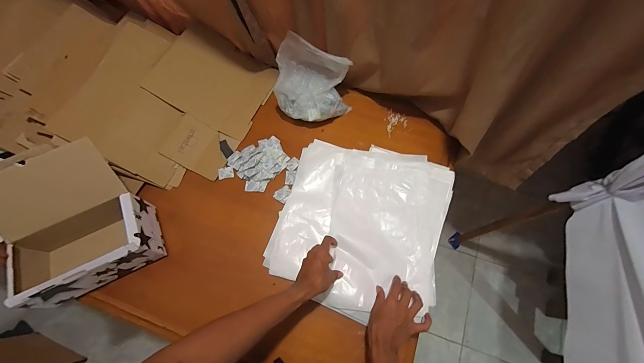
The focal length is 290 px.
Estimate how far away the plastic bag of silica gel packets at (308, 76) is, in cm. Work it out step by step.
Edge pixels: (295, 33), (296, 119)
Real size ≈ 23.3 cm
Apparent size = √((296 - 295)² + (119 - 33)²) = 86 px
Distance = focal length · real size / apparent size = 290 · 23.3 / 86 = 78.6 cm
